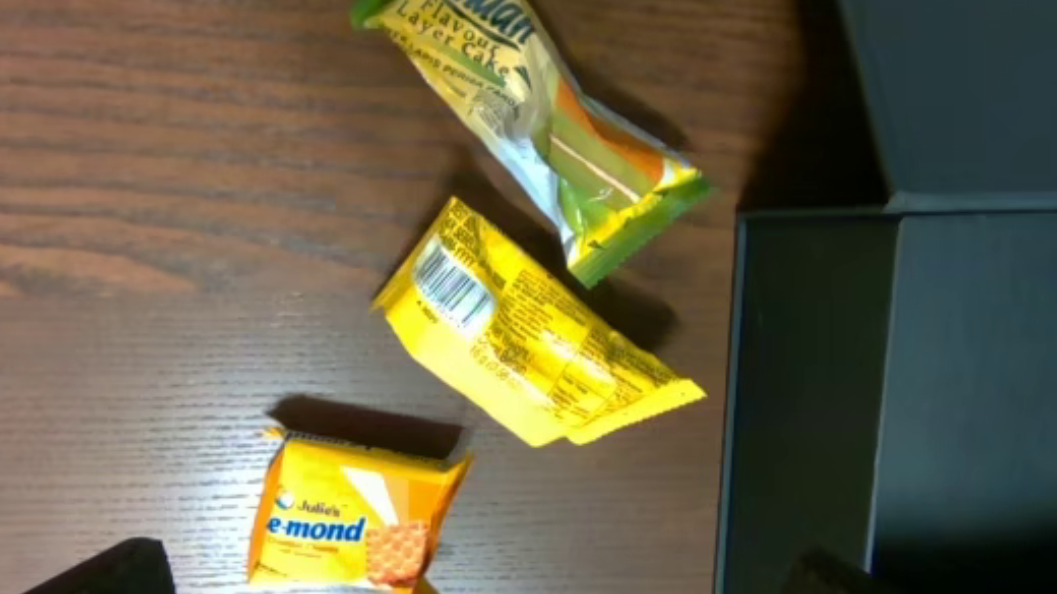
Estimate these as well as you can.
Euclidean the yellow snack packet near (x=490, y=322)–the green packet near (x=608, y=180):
5.8 centimeters.
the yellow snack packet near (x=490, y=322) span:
9.4 centimeters.
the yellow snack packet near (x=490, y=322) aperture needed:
4.9 centimeters.
